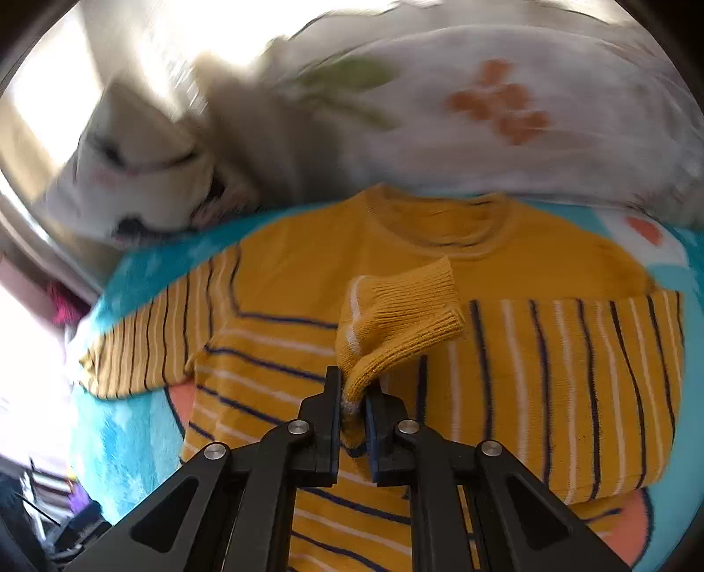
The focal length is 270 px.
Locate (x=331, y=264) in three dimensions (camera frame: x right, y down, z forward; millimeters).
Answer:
(-16, -34, 260)

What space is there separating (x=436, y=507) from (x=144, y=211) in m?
0.357

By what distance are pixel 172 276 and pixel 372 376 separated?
15.50 inches

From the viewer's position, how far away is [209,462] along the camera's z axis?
56 millimetres

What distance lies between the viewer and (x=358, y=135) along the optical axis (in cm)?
21.0

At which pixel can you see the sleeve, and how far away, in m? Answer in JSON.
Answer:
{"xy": [562, 387], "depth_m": 0.137}

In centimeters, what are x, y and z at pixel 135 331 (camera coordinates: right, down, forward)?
(-32.3, 4.8, 31.6)

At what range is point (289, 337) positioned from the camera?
0.724 ft

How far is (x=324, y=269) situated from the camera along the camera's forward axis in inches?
10.20

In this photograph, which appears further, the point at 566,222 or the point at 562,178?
the point at 566,222

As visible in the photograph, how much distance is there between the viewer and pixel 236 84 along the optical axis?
198mm

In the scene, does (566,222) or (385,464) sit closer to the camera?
(385,464)

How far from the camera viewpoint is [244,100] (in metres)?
0.216

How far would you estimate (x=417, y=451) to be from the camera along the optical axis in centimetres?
6.5

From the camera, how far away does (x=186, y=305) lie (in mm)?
297

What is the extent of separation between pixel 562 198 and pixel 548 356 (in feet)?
0.502

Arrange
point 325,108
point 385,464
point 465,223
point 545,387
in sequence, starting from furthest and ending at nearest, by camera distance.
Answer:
1. point 465,223
2. point 325,108
3. point 545,387
4. point 385,464

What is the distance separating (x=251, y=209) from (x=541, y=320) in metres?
0.356
